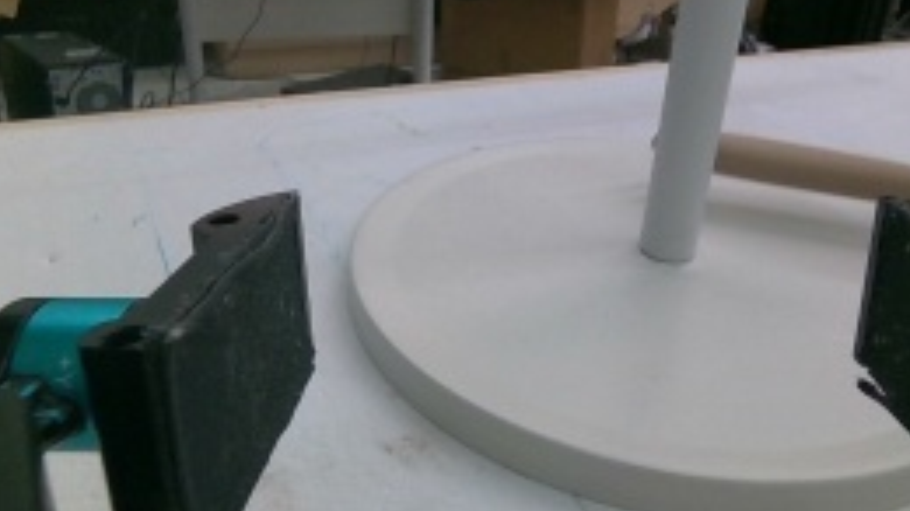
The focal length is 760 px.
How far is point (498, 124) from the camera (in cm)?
39.8
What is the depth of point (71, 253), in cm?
25.7
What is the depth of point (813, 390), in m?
0.196
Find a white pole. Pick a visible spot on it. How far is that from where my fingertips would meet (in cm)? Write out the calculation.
Where the fingertips would meet: at (576, 253), depth ≈ 11.4 cm
White pole: at (698, 131), depth ≈ 23.2 cm
Forward = object depth − fingertip depth = 23.2 − 11.4 = 11.8 cm
Right of the fingertips ≈ 4.7 cm
Down from the fingertips ≈ -2.9 cm
Total distance = √(forward² + right² + down²) = √(11.8² + 4.7² + (-2.9)²) = 13.0 cm
